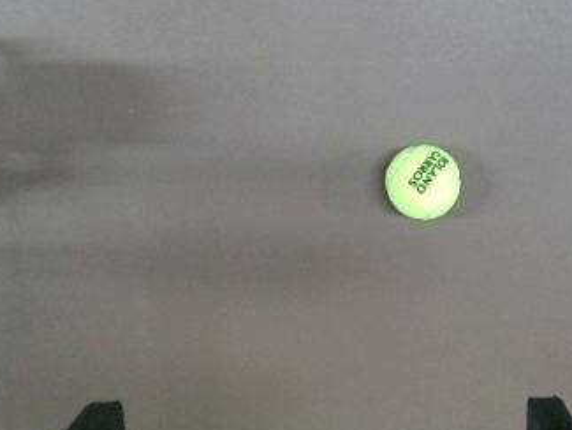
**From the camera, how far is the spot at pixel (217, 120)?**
Approx. 66.8cm

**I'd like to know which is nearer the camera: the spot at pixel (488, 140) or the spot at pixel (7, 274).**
The spot at pixel (488, 140)

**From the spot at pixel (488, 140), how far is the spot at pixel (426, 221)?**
Approx. 9.9cm

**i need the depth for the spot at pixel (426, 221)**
Approx. 65.8cm

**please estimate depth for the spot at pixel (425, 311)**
Approx. 68.2cm

